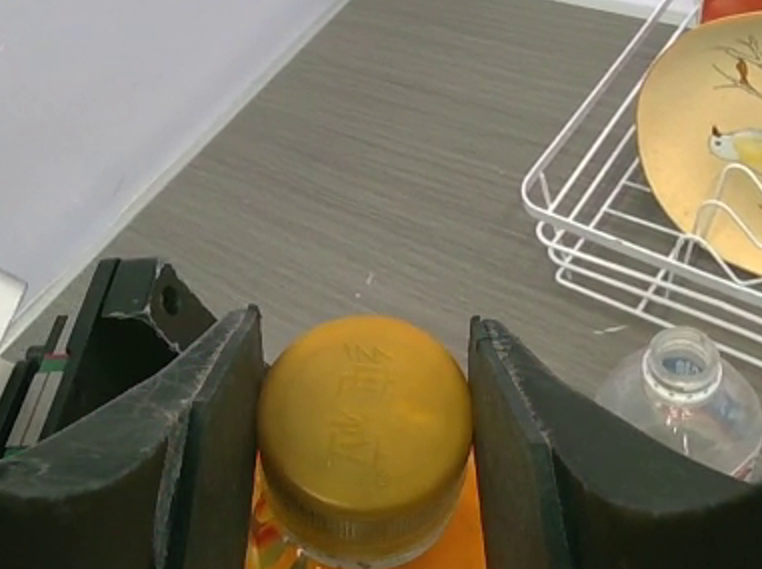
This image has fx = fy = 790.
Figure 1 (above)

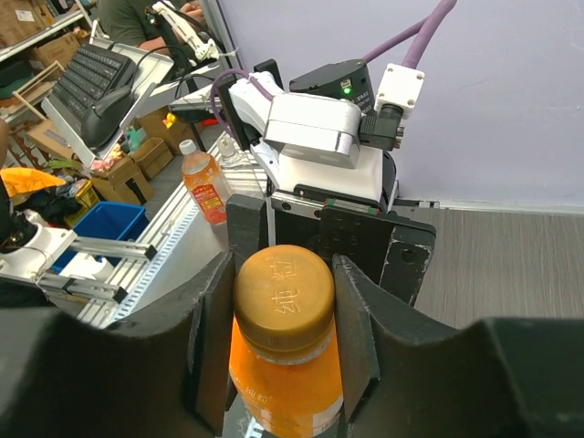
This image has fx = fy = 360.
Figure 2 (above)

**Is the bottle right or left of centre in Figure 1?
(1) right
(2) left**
(1)

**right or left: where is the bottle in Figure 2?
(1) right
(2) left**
(2)

